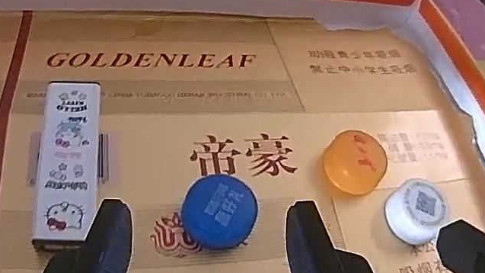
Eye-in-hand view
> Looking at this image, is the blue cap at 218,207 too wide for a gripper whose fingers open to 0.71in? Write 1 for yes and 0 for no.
1
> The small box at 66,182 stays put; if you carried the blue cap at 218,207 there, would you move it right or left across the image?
Left
